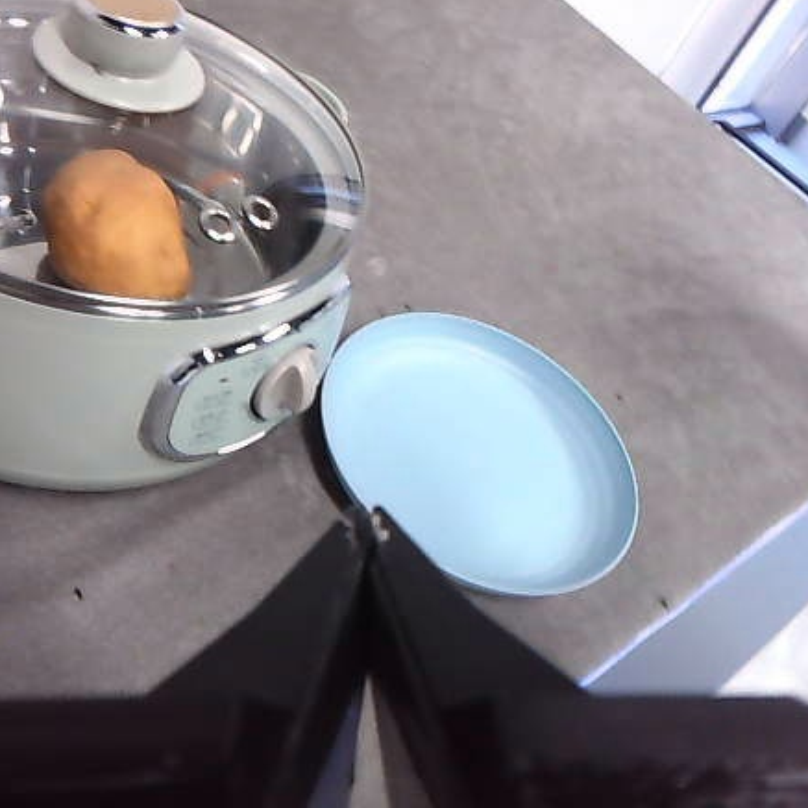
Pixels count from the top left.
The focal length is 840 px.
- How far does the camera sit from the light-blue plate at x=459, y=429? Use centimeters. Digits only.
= 50
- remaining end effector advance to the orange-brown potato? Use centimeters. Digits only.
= 26
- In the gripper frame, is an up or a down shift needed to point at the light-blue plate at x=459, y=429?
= down
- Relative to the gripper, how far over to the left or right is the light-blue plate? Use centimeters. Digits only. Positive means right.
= 6
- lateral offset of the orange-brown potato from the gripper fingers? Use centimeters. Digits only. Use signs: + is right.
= -11
